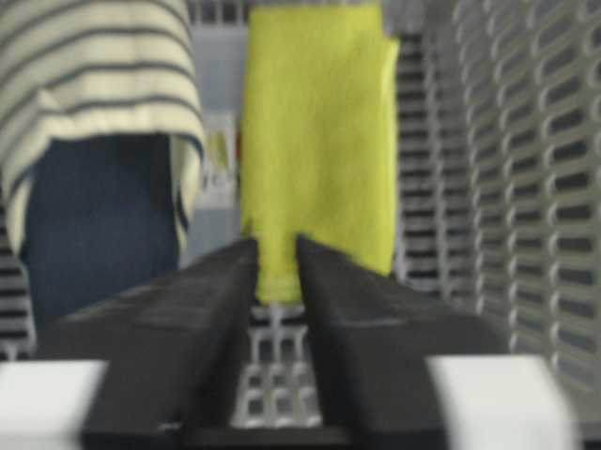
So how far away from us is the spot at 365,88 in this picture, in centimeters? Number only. 29.4
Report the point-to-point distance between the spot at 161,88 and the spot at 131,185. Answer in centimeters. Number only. 4.7
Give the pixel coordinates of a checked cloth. not in frame
